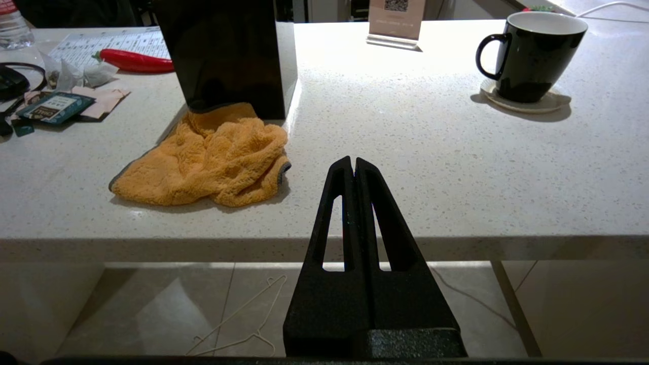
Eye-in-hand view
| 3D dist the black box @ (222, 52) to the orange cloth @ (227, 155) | 128 mm. |
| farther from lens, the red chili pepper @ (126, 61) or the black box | The red chili pepper. |
